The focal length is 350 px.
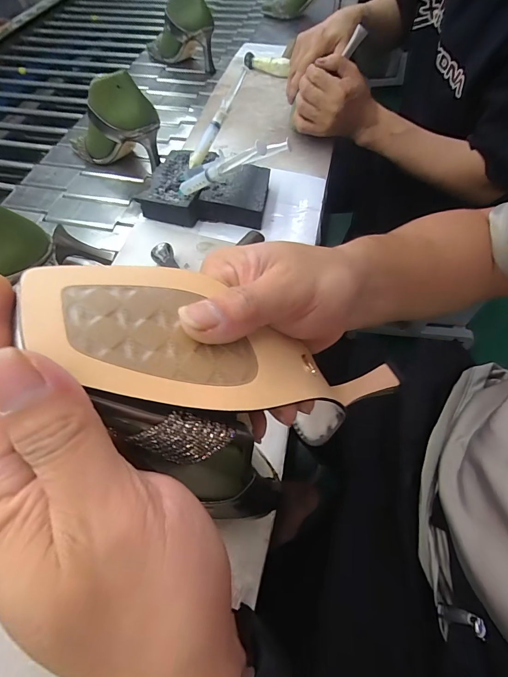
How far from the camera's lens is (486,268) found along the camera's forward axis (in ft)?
1.091

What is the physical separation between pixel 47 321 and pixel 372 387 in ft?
0.727

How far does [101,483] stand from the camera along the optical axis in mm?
108

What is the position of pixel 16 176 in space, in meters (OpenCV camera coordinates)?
(-0.455, -0.314, 0.666)

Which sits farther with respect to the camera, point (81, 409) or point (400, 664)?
point (400, 664)

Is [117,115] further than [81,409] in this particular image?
Yes

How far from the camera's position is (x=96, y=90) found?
0.527 m

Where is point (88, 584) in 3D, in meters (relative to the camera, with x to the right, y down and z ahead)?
(-0.045, 0.066, 0.099)

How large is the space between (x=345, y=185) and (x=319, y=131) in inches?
4.78

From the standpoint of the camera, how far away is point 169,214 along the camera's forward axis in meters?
0.476

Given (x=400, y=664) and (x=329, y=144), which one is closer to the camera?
(x=400, y=664)

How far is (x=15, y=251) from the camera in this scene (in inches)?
15.60

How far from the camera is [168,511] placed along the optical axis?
11.3 cm

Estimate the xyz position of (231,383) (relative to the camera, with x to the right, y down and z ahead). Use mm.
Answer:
(-10, 19, 158)

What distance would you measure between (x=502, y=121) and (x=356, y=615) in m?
0.667

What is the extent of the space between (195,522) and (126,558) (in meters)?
0.022

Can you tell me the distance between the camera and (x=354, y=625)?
410mm

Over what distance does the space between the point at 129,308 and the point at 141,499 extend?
0.081m

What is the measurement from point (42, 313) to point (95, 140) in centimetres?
62.0

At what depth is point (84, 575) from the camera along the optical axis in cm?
9.9

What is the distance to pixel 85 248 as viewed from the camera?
19.42 inches

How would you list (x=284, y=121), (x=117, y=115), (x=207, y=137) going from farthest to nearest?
1. (x=284, y=121)
2. (x=117, y=115)
3. (x=207, y=137)

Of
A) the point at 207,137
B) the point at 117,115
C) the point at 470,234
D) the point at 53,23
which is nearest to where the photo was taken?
the point at 470,234
